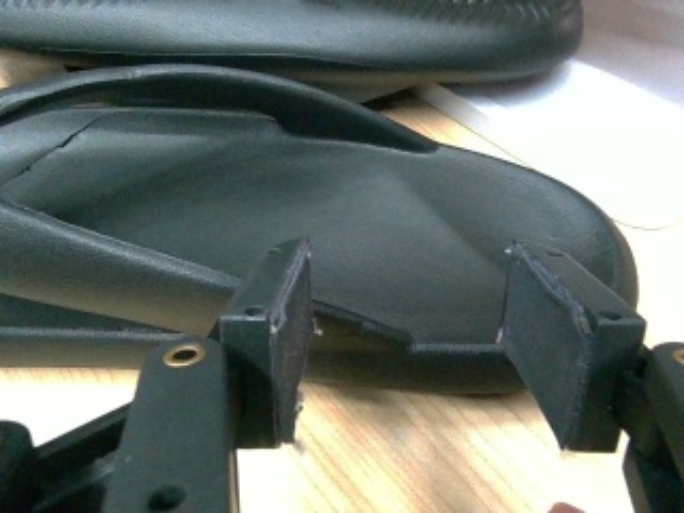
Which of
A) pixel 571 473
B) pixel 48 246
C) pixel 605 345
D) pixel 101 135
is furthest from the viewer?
pixel 101 135

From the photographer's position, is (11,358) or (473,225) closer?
(11,358)

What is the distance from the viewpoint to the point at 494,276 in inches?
5.98

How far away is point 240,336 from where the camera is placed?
0.233ft

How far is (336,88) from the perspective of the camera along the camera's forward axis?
199mm

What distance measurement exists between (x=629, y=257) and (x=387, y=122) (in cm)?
10.2

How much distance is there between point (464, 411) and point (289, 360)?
81 millimetres

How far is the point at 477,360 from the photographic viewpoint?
111 mm

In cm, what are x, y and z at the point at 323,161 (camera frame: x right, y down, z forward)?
(-0.7, -3.8, 18.8)

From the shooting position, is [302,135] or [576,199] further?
[302,135]

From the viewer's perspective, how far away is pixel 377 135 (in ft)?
0.623

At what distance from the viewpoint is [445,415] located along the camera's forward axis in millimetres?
138

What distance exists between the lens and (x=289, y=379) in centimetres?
8.0

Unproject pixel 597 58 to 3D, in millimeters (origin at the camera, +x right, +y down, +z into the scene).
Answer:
(126, -98, 222)

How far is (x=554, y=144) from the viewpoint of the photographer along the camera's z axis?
0.616 ft

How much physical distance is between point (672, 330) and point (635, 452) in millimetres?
106

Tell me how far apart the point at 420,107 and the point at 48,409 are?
0.623 feet

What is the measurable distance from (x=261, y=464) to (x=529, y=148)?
0.514 ft

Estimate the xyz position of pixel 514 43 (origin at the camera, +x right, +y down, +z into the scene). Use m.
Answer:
(0.074, -0.091, 0.195)

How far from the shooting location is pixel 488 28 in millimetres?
193

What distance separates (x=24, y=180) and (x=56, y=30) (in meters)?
0.062

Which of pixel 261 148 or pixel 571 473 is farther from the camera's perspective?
pixel 261 148

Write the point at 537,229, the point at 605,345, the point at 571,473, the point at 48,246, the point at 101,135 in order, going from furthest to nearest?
the point at 101,135, the point at 537,229, the point at 571,473, the point at 48,246, the point at 605,345
